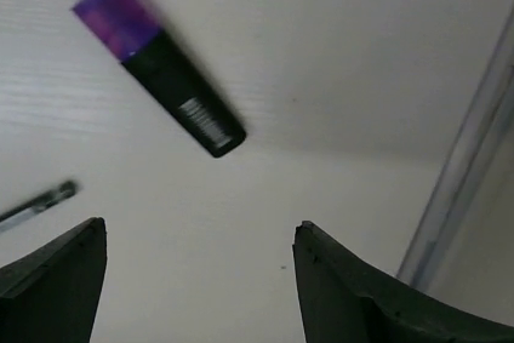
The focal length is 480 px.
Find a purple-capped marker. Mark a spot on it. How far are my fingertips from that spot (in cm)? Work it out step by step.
Where the fingertips would meet: pixel (197, 229), depth ≈ 14.9 cm
Purple-capped marker: pixel (165, 87), depth ≈ 22.9 cm
Ahead = object depth - fingertip depth = 22.9 - 14.9 = 8.0 cm
Right of the fingertips ≈ -1.9 cm
Down from the fingertips ≈ -5.8 cm
Straight-line distance = √(ahead² + right² + down²) = √(8.0² + (-1.9)² + (-5.8)²) = 10.1 cm
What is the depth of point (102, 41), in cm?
21.9
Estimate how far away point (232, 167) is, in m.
0.273
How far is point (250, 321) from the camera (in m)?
0.349
